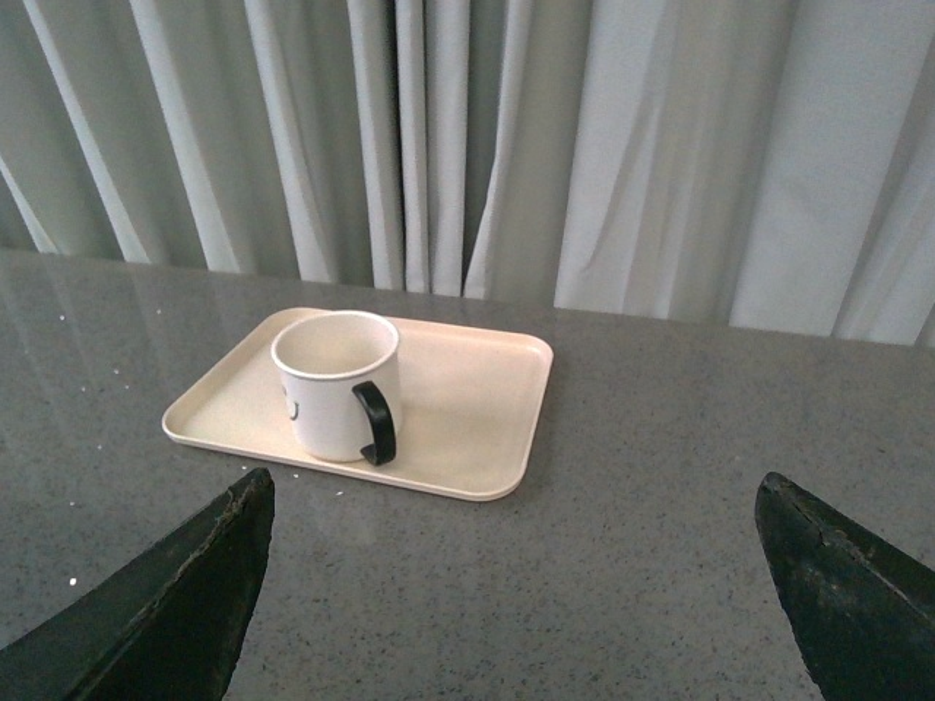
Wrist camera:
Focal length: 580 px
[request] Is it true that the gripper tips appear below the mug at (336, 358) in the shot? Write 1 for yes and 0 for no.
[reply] 1
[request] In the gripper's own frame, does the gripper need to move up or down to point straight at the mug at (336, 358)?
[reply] Down
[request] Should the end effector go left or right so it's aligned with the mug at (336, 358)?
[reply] Left
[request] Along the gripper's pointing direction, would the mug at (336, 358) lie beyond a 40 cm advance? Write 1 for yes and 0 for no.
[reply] 0
